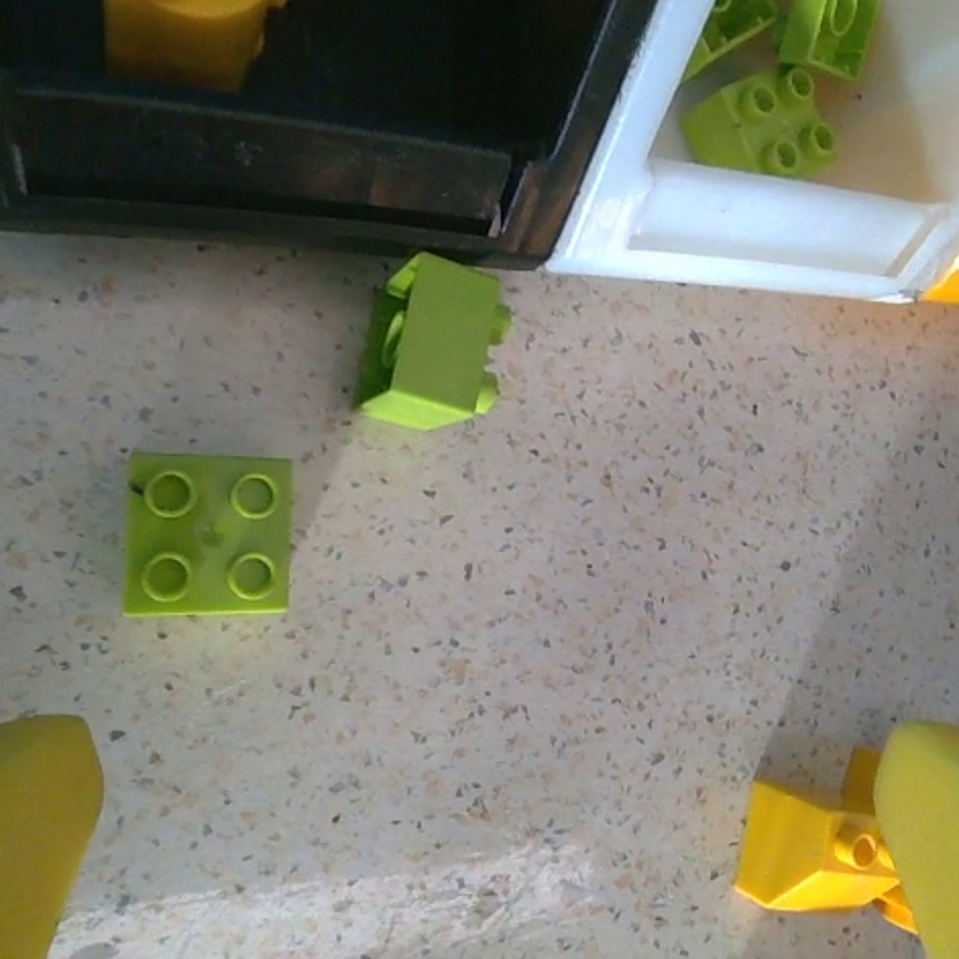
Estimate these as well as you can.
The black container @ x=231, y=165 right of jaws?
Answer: no
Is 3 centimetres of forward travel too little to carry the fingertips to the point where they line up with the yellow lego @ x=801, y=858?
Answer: yes
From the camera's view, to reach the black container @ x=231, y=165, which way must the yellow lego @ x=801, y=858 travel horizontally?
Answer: left
